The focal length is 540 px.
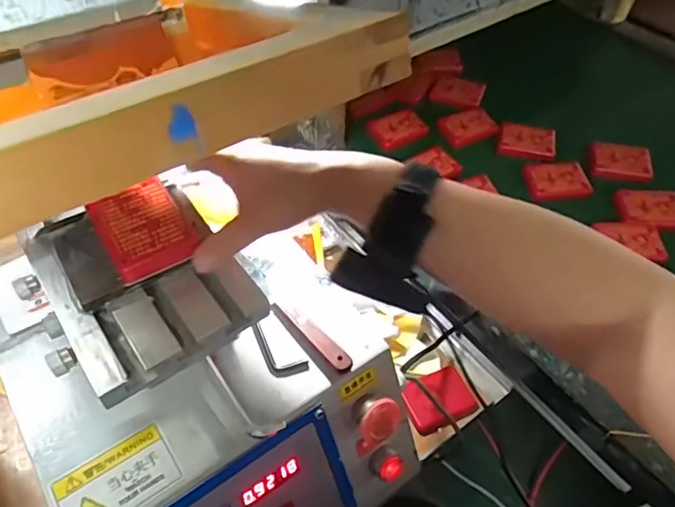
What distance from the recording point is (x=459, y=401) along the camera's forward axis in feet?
2.074

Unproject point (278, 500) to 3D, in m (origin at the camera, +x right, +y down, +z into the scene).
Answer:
(-0.048, 0.201, 0.434)

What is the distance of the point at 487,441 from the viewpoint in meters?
1.239

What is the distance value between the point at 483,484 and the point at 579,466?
0.687 feet

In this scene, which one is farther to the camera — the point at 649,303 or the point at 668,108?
the point at 668,108

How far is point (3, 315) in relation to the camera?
470mm

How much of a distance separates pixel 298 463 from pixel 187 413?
98 mm

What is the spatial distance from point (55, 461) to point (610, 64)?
1106mm

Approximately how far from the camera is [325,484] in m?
0.459

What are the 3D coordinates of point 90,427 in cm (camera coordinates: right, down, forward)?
(-19.0, 13.4, 40.9)

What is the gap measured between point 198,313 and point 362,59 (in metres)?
0.216

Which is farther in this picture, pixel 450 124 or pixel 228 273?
pixel 450 124

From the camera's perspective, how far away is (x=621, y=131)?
1123 millimetres

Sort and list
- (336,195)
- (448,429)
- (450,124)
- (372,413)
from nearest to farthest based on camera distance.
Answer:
(336,195) < (372,413) < (448,429) < (450,124)

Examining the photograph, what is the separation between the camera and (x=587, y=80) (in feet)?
3.622

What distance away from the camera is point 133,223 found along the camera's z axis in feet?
1.195

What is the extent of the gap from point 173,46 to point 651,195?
2.120 ft

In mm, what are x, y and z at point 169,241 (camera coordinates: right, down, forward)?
(-112, -8, 357)

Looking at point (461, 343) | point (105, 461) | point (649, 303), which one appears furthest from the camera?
point (461, 343)

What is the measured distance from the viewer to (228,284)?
363 millimetres

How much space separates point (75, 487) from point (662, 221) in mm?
713

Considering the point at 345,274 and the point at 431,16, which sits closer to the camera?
the point at 345,274

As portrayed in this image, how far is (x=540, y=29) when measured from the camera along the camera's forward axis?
3.686 ft
